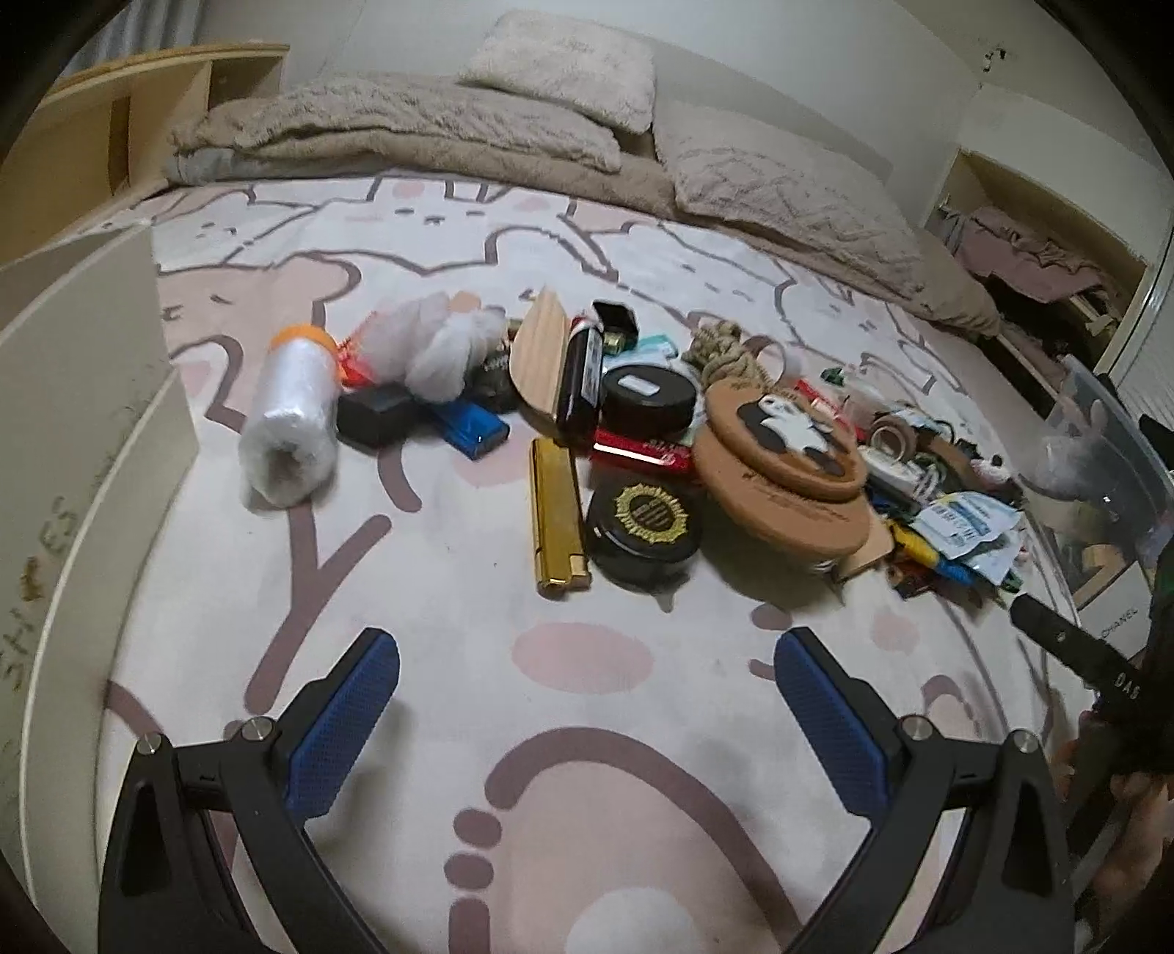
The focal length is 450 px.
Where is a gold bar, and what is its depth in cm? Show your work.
Position in the image: (560, 514)
Edges: (531, 519), (581, 512)
Apparent span = sqrt((581 - 531)**2 + (519 - 512)**2) = 50 px
Real span ~ 2.1 cm
Distance from the camera = focal length * real span / apparent span = 450 * 2.1 / 50 = 18.9 cm
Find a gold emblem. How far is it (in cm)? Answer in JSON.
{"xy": [644, 525], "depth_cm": 17.9}
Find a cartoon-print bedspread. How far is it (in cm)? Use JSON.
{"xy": [441, 580], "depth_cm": 15.8}
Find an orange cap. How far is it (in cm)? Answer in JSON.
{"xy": [304, 334], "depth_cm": 17.8}
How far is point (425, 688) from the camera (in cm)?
13.0
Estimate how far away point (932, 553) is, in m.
0.213
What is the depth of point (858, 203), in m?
0.686
